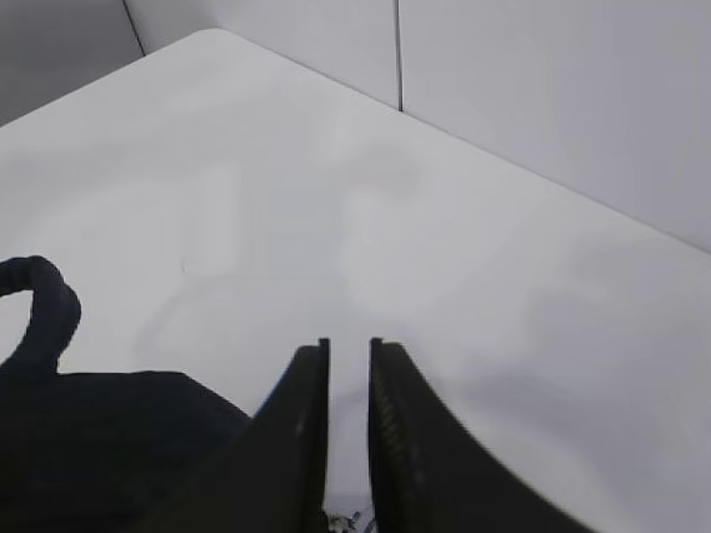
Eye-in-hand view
(1) Distance to point [234, 183] exceeds distance to point [657, 88] by how much? Measure in centimetres. Answer in JSON.
Solution: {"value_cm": 15.3}
(2) distance from camera to point [510, 302]? Measure in centimetres. Answer in JSON.
Solution: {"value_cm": 41.6}
(3) Find the distance between point [582, 130] and the camera. Measure in centimetres. Answer in JSON.
Solution: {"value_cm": 44.1}
(4) At what distance from the camera does point [500, 86] appear? Measure in centimetres. Answer in JSON.
Solution: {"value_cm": 47.3}
(5) Is distance camera to point [584, 93] smaller than 21 centimetres? Answer in JSON.
Solution: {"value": false}
(6) What is the true 3D distance from point [582, 130] to point [234, 183]? Measure in centimetres. Answer in JSON.
Solution: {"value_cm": 28.6}
